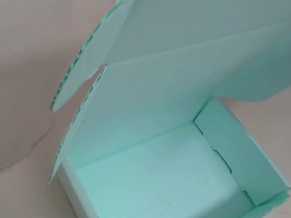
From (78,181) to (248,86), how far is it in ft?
0.503

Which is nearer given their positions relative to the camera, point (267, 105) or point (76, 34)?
point (76, 34)

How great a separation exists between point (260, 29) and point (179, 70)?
5.2cm

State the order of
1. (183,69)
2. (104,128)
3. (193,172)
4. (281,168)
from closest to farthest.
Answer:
1. (183,69)
2. (104,128)
3. (193,172)
4. (281,168)

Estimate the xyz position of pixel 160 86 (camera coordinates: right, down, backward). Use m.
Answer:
(0.008, -0.012, -0.160)

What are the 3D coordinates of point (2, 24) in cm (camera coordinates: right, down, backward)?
(-15.1, -9.0, -29.5)

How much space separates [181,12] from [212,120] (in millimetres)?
175

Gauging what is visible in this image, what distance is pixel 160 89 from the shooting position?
0.546 ft

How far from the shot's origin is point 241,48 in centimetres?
17.5

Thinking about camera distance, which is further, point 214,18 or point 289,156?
point 289,156

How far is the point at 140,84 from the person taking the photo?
0.473 feet

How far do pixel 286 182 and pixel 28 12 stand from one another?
0.307 metres

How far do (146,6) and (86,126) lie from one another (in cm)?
8.6

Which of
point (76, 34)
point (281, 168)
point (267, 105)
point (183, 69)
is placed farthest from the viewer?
point (267, 105)

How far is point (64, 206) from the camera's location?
20.6 cm

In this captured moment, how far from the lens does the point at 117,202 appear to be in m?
0.220

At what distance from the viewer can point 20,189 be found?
0.665 ft

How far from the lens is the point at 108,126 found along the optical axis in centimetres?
18.0

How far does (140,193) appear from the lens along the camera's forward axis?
230 millimetres

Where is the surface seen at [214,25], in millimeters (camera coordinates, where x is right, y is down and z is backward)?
(29, -36, -131)

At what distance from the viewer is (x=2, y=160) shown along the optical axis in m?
0.211

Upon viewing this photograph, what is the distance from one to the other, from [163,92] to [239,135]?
111 mm

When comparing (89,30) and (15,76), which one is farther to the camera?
(89,30)
